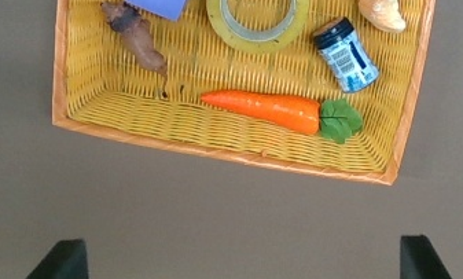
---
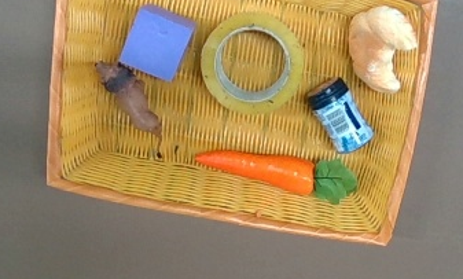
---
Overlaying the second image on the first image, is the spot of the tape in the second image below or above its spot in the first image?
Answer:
below
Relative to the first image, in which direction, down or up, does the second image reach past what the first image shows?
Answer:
up
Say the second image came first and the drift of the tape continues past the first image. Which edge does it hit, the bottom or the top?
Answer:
the top
